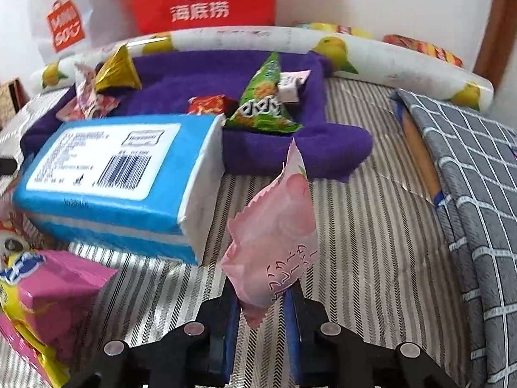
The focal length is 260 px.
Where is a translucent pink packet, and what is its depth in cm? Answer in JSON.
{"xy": [274, 234], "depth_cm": 9.2}
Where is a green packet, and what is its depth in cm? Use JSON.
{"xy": [260, 112], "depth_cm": 21.0}
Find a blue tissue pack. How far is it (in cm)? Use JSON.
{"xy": [135, 183], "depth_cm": 13.0}
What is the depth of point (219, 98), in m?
0.242
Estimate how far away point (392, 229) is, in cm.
18.7
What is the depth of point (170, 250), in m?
0.148
